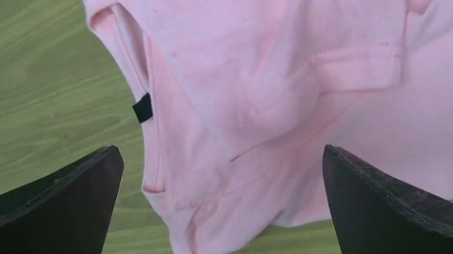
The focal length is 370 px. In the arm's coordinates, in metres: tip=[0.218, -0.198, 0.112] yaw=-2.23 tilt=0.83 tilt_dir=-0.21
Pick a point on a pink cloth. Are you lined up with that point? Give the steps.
Pink cloth: pixel (288, 17)
Spot straight below the gripper: (289, 118)
Offset right in the image: about -0.004 m
Offset up in the image: about 0.061 m
Image right, in the arm's axes = (cos(yaw), sin(yaw)) = (cos(-2.23), sin(-2.23)) = (-0.612, -0.790)
Image up, in the arm's axes = (-sin(yaw), cos(yaw)) = (0.790, -0.612)
Move = offset right * image right + offset up * image up = -0.004 * (-0.612, -0.790) + 0.061 * (0.790, -0.612) = (0.051, -0.034) m
New position = tip + move = (0.218, -0.198) + (0.051, -0.034) = (0.269, -0.232) m
Distance to move = sqrt(0.051^2 + (-0.034)^2) = 0.061 m
Lined up (within 0.02 m)? 0.061 >= 0.02, so no
